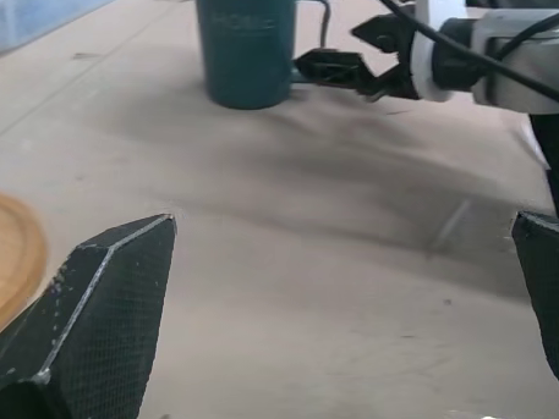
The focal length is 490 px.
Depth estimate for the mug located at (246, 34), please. 34.7 centimetres, roughly.
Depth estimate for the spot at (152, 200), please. 29.8 centimetres, roughly.
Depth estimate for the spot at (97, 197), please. 30.2 centimetres, roughly.
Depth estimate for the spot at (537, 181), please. 32.0 centimetres, roughly.
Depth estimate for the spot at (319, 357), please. 21.6 centimetres, roughly.
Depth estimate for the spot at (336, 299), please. 24.0 centimetres, roughly.
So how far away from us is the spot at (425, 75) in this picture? Depth: 30.9 centimetres.
